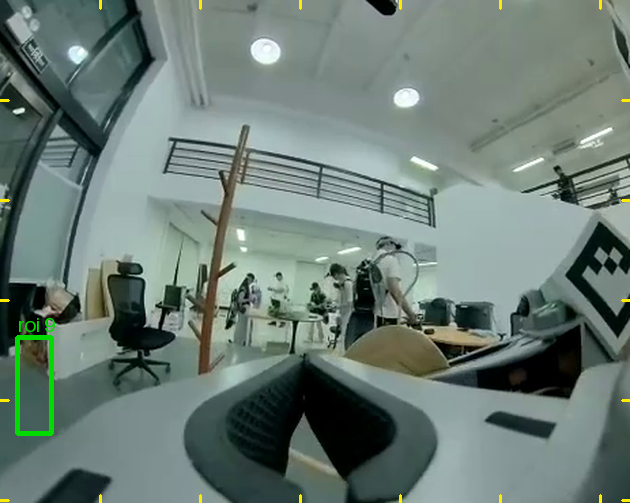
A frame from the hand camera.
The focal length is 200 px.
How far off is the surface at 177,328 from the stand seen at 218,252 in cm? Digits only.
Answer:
469
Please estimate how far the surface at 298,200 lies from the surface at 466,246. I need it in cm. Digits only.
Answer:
373
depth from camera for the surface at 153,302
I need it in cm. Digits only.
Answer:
373
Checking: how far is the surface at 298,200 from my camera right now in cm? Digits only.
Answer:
399
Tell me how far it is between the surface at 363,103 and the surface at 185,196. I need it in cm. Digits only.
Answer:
439
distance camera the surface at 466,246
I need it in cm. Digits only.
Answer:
399
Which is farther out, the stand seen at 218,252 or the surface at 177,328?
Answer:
surface at 177,328
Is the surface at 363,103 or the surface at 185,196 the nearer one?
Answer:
surface at 185,196
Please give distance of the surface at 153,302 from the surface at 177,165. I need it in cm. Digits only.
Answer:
302
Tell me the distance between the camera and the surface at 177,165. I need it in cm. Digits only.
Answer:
344
